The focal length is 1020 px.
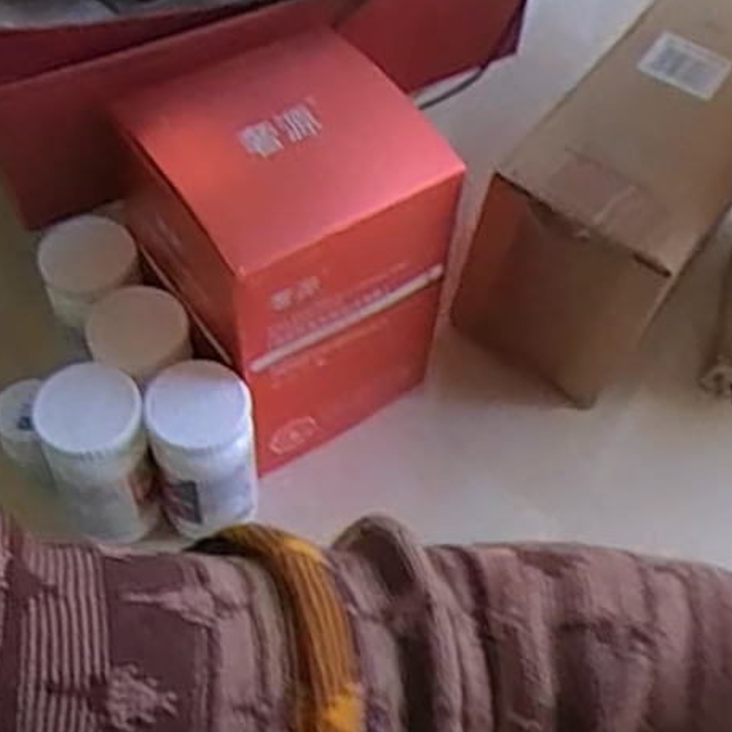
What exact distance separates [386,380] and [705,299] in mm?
273

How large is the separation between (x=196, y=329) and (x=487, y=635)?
0.982ft

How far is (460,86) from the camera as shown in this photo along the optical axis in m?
0.627

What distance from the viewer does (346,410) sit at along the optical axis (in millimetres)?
575

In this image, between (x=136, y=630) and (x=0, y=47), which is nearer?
(x=136, y=630)

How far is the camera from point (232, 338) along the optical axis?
1.551 feet

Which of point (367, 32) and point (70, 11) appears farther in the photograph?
point (367, 32)

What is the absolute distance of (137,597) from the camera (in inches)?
8.42

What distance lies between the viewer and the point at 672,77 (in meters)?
0.576

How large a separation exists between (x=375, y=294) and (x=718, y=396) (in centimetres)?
25.5

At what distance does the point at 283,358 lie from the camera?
49.2cm

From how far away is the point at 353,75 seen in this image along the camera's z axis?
478 millimetres

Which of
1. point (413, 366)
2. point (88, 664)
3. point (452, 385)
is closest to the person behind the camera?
point (88, 664)

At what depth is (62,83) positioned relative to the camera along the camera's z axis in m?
0.478

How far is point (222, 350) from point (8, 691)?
306 mm

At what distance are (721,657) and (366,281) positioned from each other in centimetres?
29.3

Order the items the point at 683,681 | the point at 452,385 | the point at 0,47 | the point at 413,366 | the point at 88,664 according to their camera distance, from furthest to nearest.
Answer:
the point at 452,385 > the point at 413,366 > the point at 0,47 > the point at 683,681 > the point at 88,664

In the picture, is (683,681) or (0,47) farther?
(0,47)

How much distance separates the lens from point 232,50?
1.615 ft

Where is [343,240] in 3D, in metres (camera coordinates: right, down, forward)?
(-0.010, -0.055, 0.447)

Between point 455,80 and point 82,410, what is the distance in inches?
12.09

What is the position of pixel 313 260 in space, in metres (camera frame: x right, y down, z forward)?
(-0.023, -0.046, 0.445)

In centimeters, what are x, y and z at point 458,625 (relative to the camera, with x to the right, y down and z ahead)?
(2.0, 5.7, 22.4)
